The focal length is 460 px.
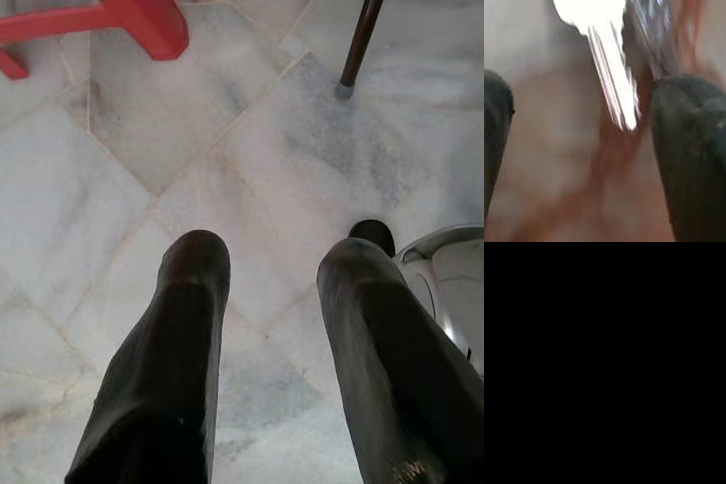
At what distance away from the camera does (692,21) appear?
14.1cm

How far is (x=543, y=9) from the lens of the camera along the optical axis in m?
0.122

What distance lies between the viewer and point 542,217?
14.2 centimetres

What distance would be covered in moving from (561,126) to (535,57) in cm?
2.2

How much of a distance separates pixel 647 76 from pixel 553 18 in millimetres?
34

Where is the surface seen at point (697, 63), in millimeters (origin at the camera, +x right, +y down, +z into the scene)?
(28, -18, 146)

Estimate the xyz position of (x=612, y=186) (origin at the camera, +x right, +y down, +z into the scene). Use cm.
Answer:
(0.2, 2.1, 14.9)

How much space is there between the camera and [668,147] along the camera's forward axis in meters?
0.091

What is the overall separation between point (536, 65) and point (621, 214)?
0.060m

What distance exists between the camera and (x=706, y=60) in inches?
5.80

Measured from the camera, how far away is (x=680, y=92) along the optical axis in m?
0.093

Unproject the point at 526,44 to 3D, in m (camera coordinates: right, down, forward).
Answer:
(-0.022, -0.021, 0.123)

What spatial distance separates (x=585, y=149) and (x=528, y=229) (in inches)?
1.21

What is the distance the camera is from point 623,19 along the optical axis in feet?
0.429

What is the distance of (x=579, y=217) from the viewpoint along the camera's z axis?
148mm

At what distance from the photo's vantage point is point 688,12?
0.456 feet
